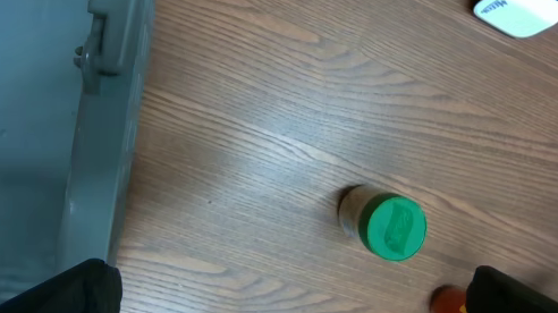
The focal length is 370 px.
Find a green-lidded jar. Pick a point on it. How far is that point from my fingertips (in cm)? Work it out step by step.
Where the fingertips would meet: at (287, 282), depth: about 9.5 cm
Green-lidded jar: at (381, 217), depth: about 36.0 cm
Ahead = object depth - fingertip depth = 36.0 - 9.5 = 26.5 cm
Right of the fingertips: about 8.9 cm
Down from the fingertips: about 3.0 cm
Total distance = sqrt(ahead^2 + right^2 + down^2) = sqrt(26.5^2 + 8.9^2 + 3.0^2) = 28.1 cm
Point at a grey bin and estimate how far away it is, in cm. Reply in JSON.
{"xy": [33, 116], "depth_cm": 35.9}
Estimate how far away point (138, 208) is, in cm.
39.2
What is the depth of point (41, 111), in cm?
36.0
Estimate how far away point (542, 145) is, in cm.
49.9
